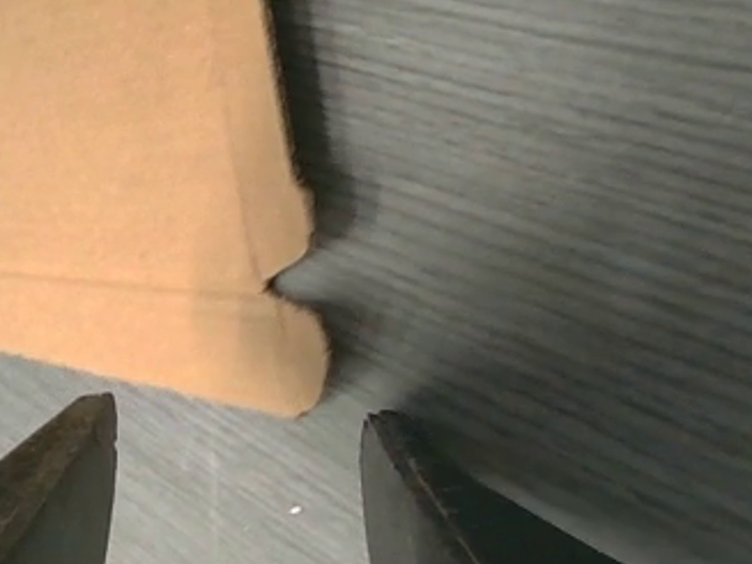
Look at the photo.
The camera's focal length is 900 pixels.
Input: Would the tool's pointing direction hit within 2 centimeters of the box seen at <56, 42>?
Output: no
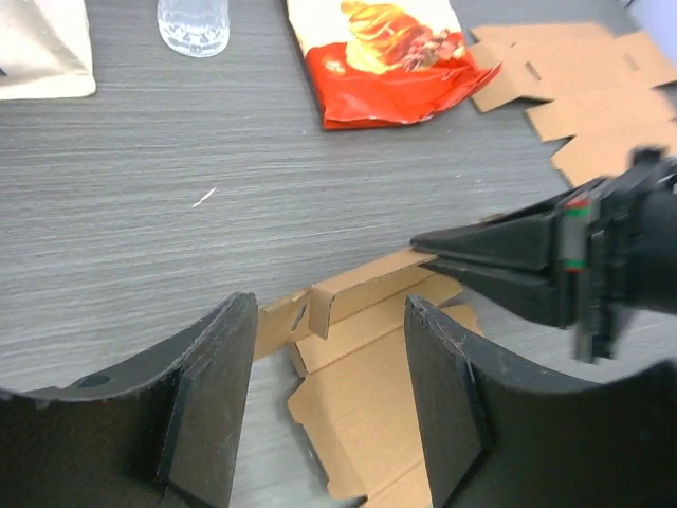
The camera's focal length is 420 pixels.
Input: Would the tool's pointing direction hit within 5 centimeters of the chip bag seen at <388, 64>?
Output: no
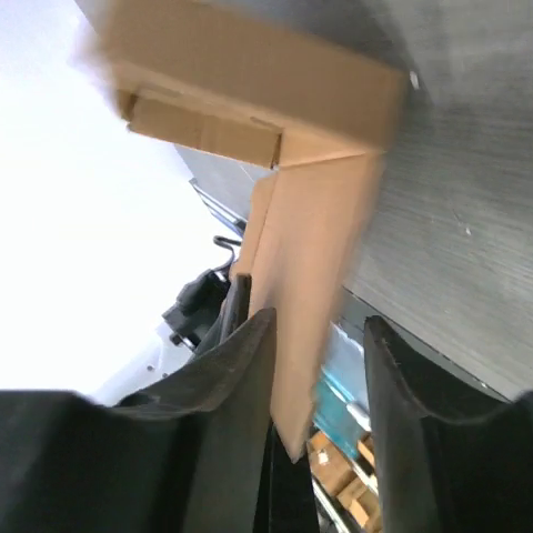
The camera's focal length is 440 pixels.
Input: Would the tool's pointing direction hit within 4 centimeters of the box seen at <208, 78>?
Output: no
